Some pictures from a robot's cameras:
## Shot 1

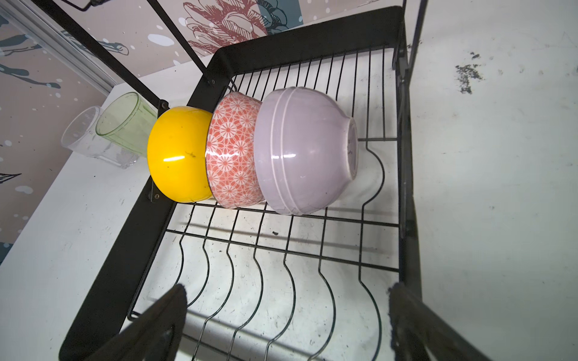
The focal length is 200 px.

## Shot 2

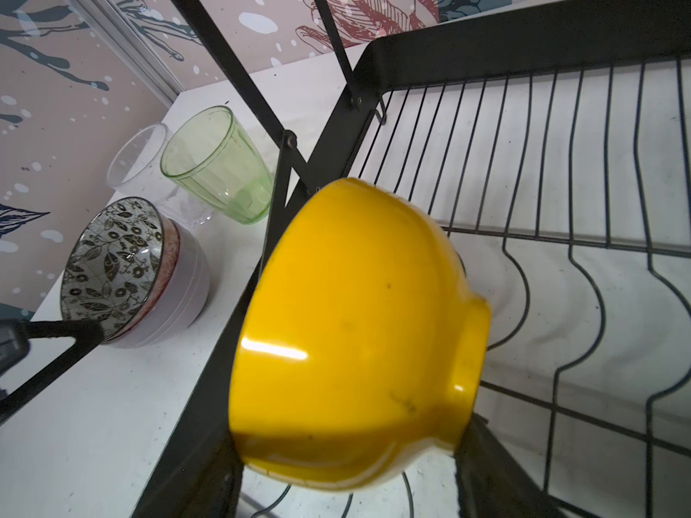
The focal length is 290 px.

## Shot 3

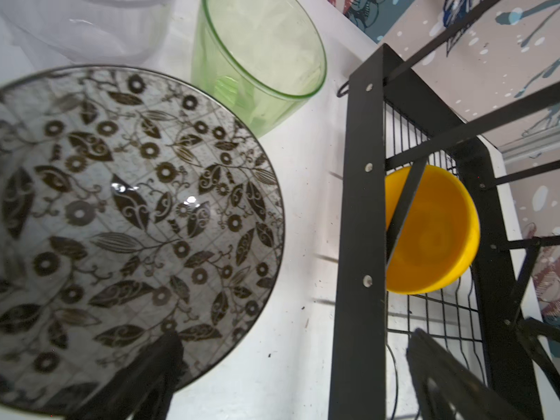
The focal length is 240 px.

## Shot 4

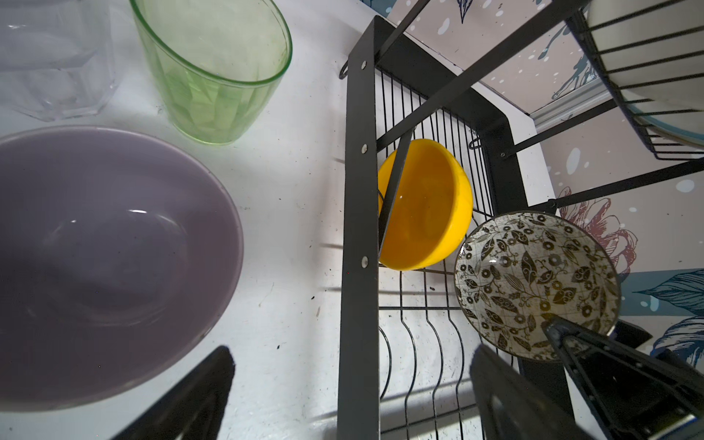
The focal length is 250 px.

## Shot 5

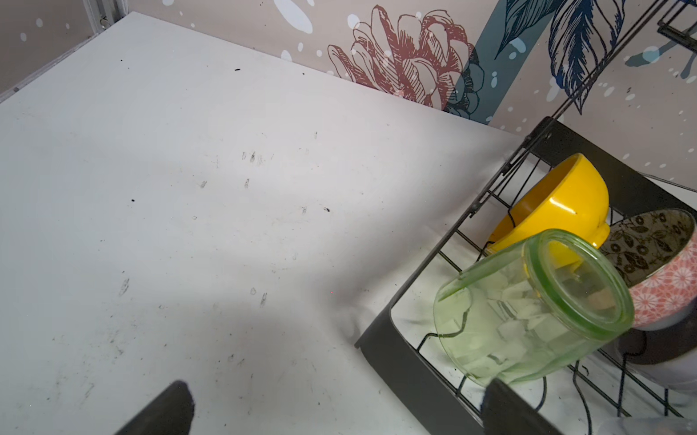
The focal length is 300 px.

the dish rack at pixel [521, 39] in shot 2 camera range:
0.226 m.
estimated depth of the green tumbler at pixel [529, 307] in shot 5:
0.184 m.
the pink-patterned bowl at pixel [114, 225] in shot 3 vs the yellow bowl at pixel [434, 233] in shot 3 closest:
The pink-patterned bowl.
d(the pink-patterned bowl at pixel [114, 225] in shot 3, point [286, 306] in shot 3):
0.138 m.
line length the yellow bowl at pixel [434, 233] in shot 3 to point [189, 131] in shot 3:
0.204 m.
